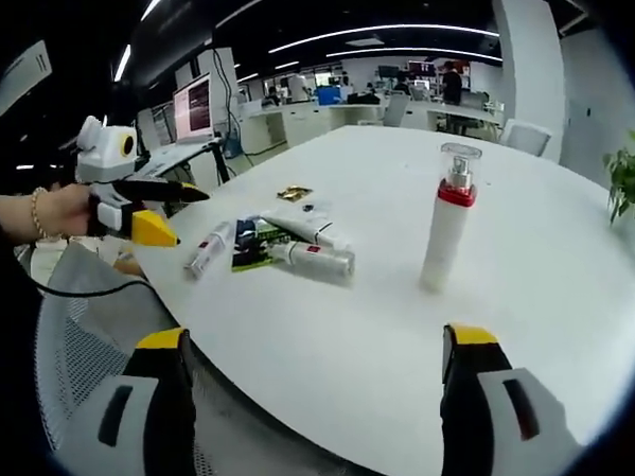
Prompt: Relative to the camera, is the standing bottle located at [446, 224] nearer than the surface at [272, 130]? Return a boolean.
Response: True

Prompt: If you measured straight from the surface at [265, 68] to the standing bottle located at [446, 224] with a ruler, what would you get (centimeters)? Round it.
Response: 633 centimeters

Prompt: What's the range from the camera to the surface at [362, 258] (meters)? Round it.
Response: 0.31 meters

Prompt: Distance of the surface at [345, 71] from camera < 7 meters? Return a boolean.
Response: True

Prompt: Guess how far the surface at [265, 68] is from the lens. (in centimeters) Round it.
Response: 449 centimeters

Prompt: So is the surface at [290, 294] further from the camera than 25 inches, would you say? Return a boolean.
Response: False

